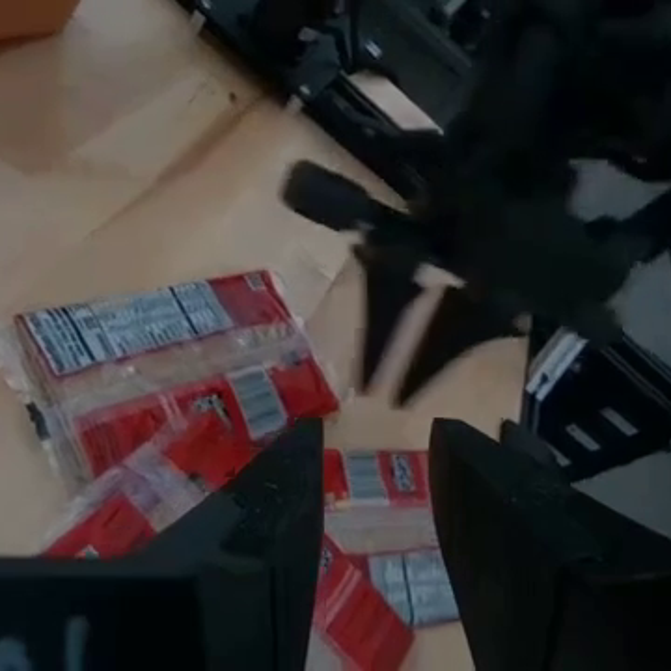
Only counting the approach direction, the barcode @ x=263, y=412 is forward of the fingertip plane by 20.9 cm.
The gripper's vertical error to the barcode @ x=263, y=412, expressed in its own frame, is 9.8 cm down.
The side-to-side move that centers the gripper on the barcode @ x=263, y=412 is 4.7 cm to the left.
